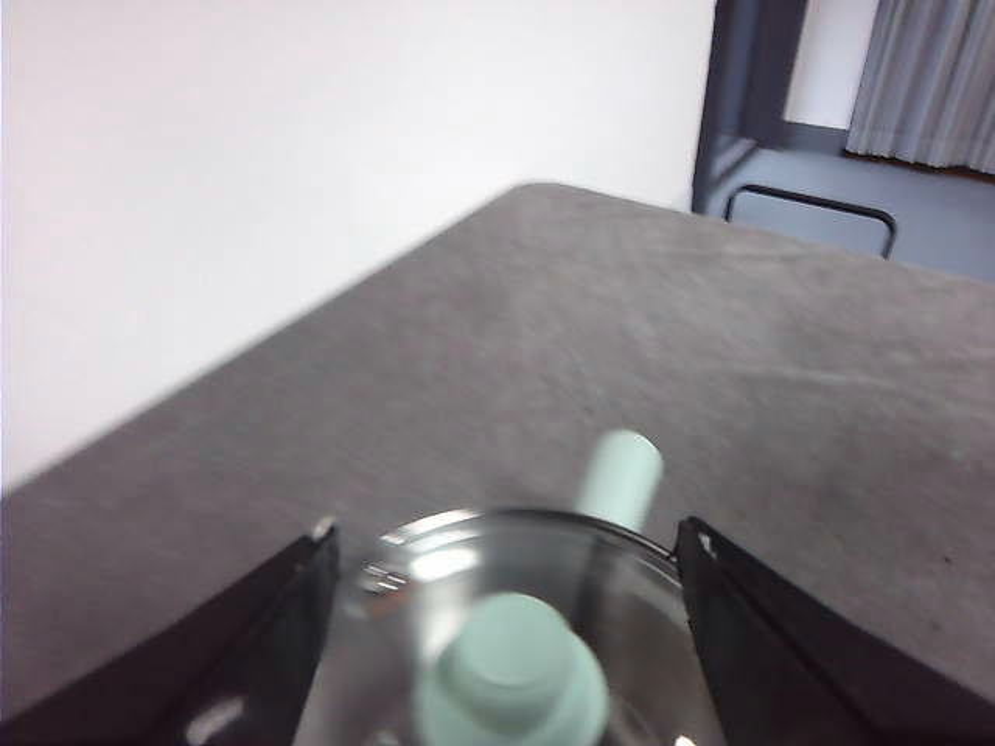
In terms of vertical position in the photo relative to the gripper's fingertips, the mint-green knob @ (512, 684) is further down.
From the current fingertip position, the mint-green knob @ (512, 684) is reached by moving 0.00 m to the left, 0.06 m down and 0.03 m forward.
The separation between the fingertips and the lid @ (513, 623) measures 0.07 m.
